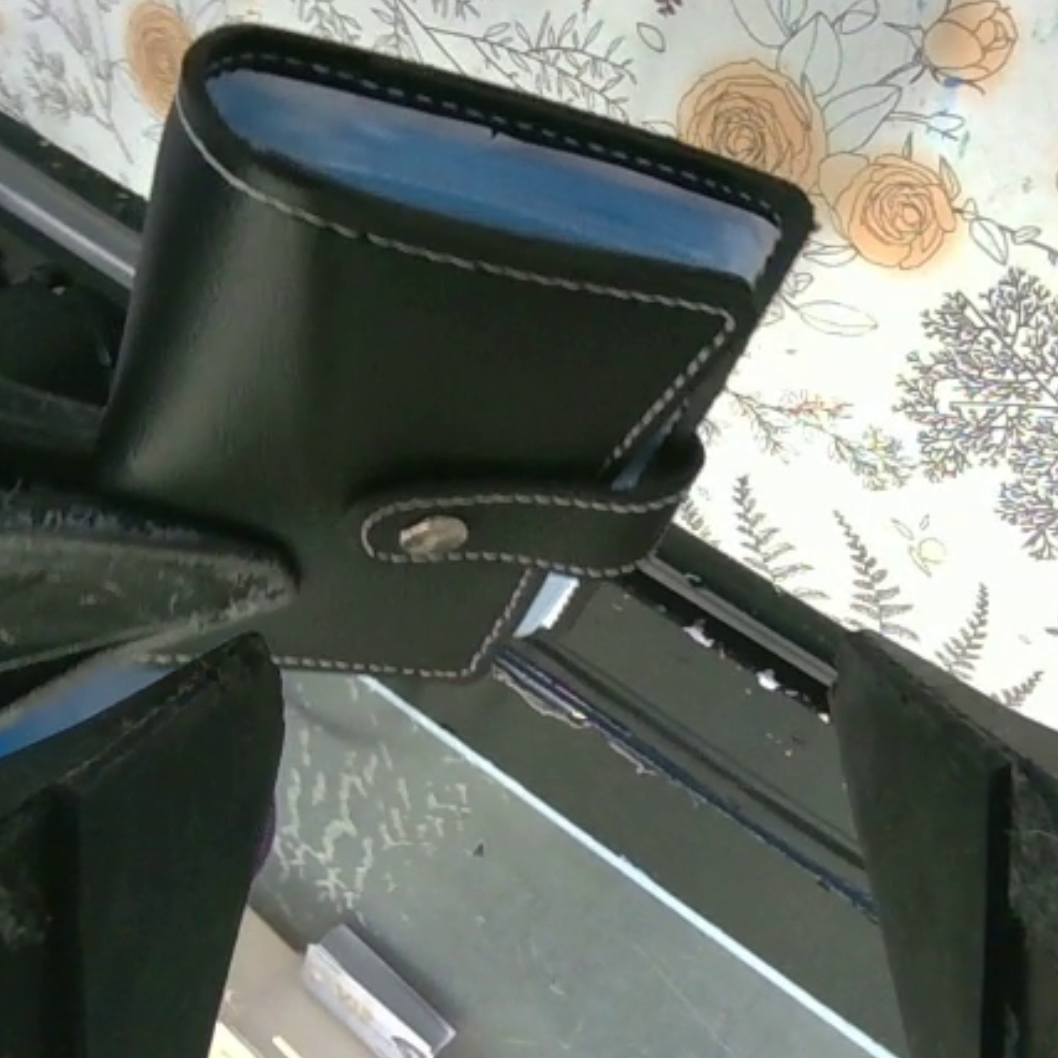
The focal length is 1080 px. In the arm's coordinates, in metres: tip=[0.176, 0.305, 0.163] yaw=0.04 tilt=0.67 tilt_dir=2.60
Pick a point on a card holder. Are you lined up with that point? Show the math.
Card holder: pixel (462, 276)
Spot straight below the gripper: (641, 577)
Offset right in the image ~ -0.007 m
Offset up in the image ~ 0.054 m
Image right, in the arm's axes = (cos(yaw), sin(yaw)) = (cos(0.04), sin(0.04)) = (0.999, 0.040)
Image up, in the arm's axes = (-sin(yaw), cos(yaw)) = (-0.040, 0.999)
Move = offset right * image right + offset up * image up = -0.007 * (0.999, 0.040) + 0.054 * (-0.040, 0.999) = (-0.009, 0.054) m
Target = tip + move = (0.176, 0.305) + (-0.009, 0.054) = (0.167, 0.359) m
Length of the move = sqrt((-0.009)**2 + 0.054**2) = 0.055 m
Lined up (within 0.02 m)? 0.055 >= 0.02, so no
